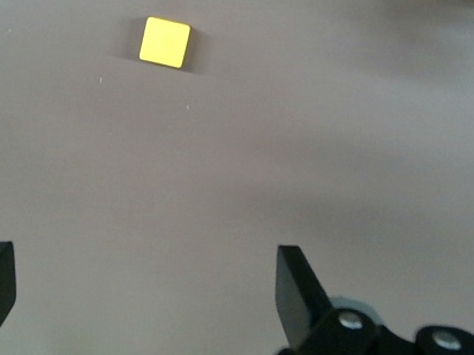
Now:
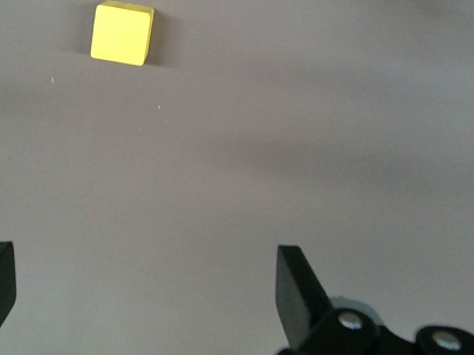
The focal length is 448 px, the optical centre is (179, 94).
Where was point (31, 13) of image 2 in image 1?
[89, 24]
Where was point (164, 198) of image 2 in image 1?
[186, 189]
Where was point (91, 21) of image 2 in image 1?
[141, 29]
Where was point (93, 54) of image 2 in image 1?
[142, 56]
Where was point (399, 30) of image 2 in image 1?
[386, 52]
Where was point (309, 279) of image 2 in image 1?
on the gripper
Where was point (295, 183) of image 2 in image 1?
[300, 180]
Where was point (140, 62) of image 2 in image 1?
[178, 65]
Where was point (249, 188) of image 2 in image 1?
[260, 182]
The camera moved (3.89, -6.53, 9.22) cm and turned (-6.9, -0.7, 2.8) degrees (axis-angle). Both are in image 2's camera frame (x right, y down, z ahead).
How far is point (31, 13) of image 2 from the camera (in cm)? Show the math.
In image 1: (89, 24)
Lens distortion: small
Without the rotation = (89, 24) rotated by (6.9, 0.7, -2.8) degrees = (88, -28)
Parallax in x = 88 - 31 = 57 px
Pixels from centre = 88 - 179 = -91 px
Depth = (focal length · move right - pixels from centre · move ahead) / parallax = (448 · 3.89 - (-91) · 9.22) / 57 = (1742.72 - (-839.02)) / 57 = 2581.74 / 57 = 45.3 cm
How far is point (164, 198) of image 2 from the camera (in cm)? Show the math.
In image 1: (186, 189)
Lens distortion: small
Without the rotation = (186, 189) rotated by (6.9, 0.7, -2.8) degrees = (195, 133)
Parallax in y = 133 - 198 = -65 px
Pixels from centre = 133 - 94 = 39 px
Depth = (focal length · move down - pixels from centre · move ahead) / parallax = (448 · (-6.53) - 39 · 9.22) / (-65) = (-2925.44 - 359.58) / (-65) = -3285.02 / (-65) = 50.5 cm
